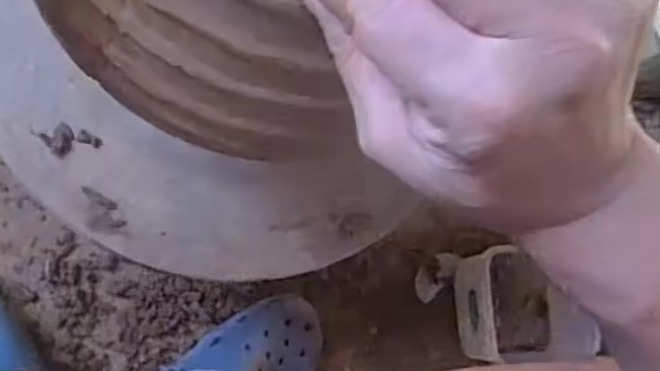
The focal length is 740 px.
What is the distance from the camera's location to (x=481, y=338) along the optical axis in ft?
2.683

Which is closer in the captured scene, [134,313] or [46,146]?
[46,146]

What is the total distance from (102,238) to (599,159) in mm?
362

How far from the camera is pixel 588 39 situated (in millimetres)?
233

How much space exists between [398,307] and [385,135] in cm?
60.7

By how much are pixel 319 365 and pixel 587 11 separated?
64.1 cm

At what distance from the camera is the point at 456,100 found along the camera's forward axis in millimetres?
232

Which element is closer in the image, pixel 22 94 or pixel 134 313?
pixel 22 94

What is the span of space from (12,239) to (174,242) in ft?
1.012

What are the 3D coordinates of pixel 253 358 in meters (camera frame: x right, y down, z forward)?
(-0.080, 0.178, 0.738)

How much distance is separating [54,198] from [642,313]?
39.6 cm

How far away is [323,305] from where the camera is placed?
32.82 inches

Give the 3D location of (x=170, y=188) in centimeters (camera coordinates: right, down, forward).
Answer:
(-12.1, 0.3, 54.8)

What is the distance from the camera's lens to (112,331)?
764mm

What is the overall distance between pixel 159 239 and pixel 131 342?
28.0cm

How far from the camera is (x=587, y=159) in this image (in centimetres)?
26.4

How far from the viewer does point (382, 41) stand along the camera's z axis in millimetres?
237

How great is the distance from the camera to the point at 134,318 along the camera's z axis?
2.532ft

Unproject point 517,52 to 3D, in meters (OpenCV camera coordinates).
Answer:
(0.052, -0.037, 0.226)

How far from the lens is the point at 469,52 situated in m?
0.228
